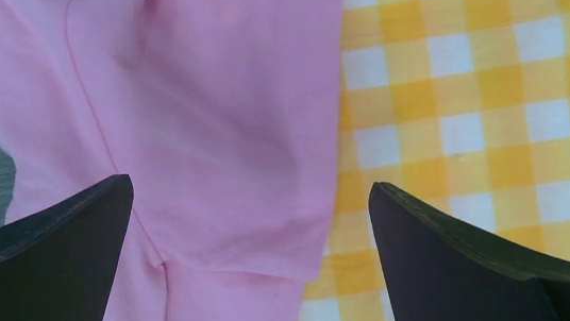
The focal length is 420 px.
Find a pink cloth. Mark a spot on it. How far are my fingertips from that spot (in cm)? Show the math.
Where the fingertips would meet: pixel (247, 190), depth ~ 14.9 cm
Pink cloth: pixel (191, 84), depth ~ 26.4 cm
Forward = object depth - fingertip depth = 26.4 - 14.9 = 11.5 cm
Right of the fingertips ~ -3.8 cm
Down from the fingertips ~ -5.3 cm
Straight-line distance = sqrt(forward**2 + right**2 + down**2) = sqrt(11.5**2 + (-3.8)**2 + (-5.3)**2) = 13.2 cm
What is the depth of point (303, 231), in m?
0.259
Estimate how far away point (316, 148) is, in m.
0.257
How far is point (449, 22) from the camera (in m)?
0.253
